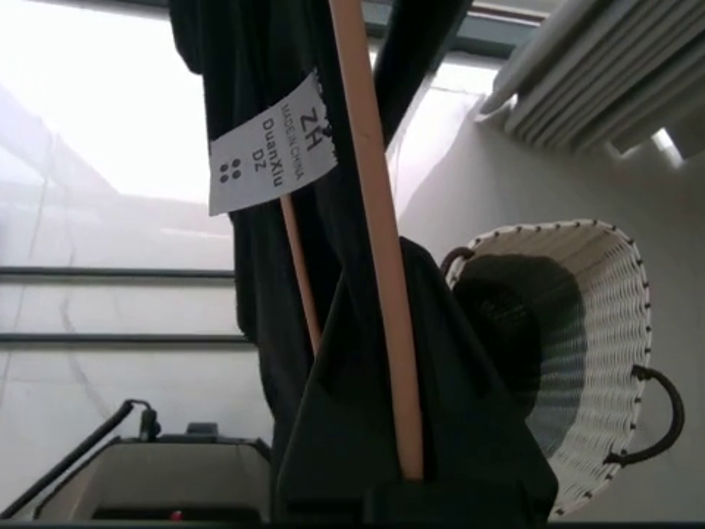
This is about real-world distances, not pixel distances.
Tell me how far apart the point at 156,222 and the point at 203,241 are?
10.9cm

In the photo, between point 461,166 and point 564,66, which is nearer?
point 564,66

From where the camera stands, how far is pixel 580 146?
118.6cm

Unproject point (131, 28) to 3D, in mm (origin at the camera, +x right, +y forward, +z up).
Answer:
(-502, 1068, 537)

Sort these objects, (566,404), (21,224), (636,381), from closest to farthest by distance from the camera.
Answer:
(636,381) → (566,404) → (21,224)

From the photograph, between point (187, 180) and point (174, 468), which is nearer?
point (174, 468)

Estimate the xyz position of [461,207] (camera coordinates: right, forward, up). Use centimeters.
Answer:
(26.3, 114.2, 13.5)

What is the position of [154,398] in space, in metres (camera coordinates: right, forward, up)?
(-0.410, 0.983, -0.280)

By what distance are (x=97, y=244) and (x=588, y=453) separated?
997mm

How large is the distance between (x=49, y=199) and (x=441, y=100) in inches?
36.18

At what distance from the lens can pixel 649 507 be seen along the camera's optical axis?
1112 mm

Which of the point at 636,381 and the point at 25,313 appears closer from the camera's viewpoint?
the point at 636,381

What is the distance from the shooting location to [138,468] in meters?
0.744

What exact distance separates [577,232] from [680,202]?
0.714 metres

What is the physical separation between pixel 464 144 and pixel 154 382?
0.890 metres

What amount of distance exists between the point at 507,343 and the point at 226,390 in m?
0.621

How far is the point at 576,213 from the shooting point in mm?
1188

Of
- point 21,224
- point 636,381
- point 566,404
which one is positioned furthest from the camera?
point 21,224

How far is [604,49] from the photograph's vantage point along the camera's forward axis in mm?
894

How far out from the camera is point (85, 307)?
989mm

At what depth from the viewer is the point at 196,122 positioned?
107.0 cm

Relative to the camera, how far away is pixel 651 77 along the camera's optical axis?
37.31 inches

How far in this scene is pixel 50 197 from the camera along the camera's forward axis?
100.5cm
